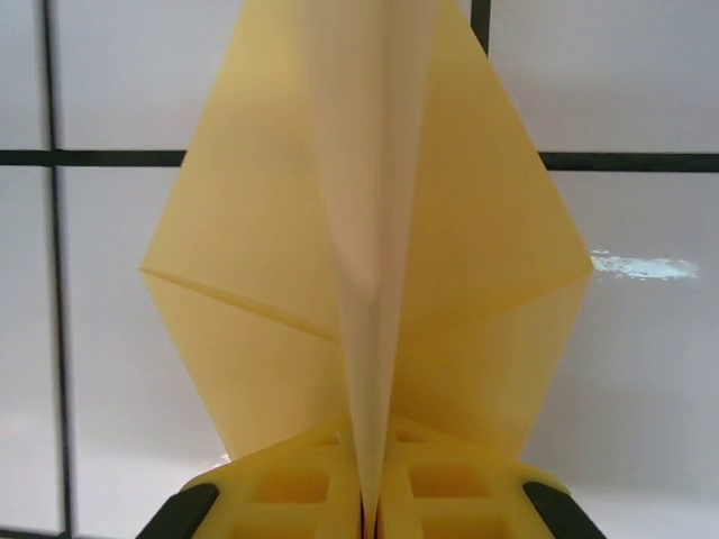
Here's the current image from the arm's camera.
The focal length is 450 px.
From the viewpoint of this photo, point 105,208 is 106 mm away.
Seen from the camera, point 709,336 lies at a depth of 91 mm.
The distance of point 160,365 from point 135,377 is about 8 mm.
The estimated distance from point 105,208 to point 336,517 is 90 mm.
